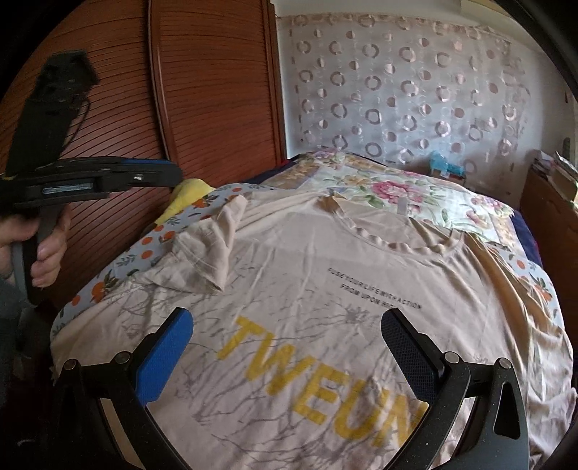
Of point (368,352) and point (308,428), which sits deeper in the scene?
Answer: point (368,352)
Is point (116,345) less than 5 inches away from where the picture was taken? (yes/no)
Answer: No.
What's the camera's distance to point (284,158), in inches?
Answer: 54.0
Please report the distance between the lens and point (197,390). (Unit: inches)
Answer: 5.8
